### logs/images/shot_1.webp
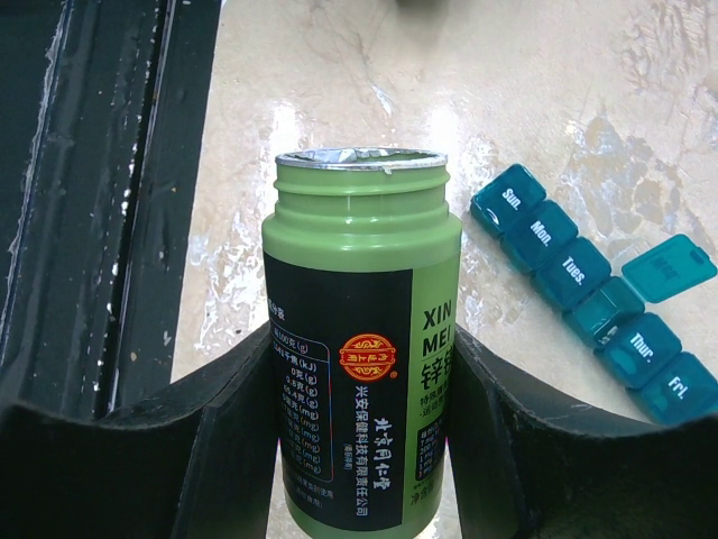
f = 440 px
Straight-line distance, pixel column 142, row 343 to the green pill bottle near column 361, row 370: 0.22 m.
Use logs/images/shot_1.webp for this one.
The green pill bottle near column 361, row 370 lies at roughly 0.10 m from the camera.
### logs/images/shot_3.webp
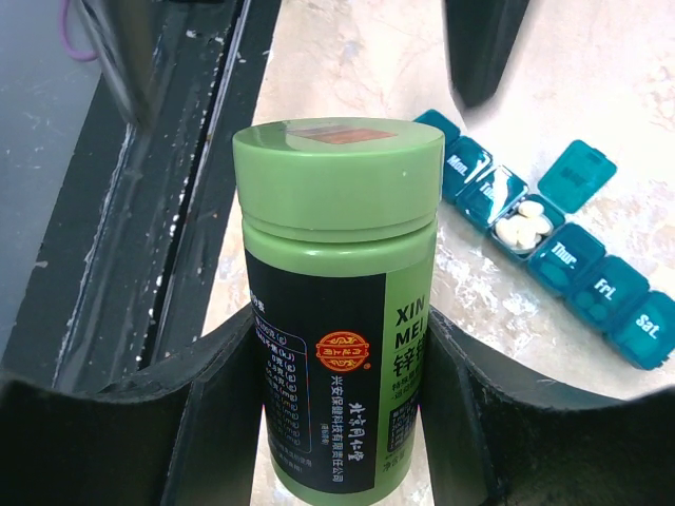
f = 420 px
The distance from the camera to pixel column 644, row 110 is 0.28 m.
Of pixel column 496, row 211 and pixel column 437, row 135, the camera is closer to pixel column 437, row 135.
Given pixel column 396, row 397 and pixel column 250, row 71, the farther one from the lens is pixel column 250, row 71.
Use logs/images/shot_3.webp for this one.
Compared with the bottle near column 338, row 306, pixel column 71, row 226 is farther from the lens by 0.24 m.
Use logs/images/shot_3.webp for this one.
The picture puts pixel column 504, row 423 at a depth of 0.06 m.
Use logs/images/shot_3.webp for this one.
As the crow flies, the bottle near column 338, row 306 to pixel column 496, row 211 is 0.19 m.
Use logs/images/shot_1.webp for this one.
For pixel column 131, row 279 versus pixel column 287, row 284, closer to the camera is pixel column 287, row 284.
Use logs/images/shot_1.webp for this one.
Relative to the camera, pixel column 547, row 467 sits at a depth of 0.06 m.
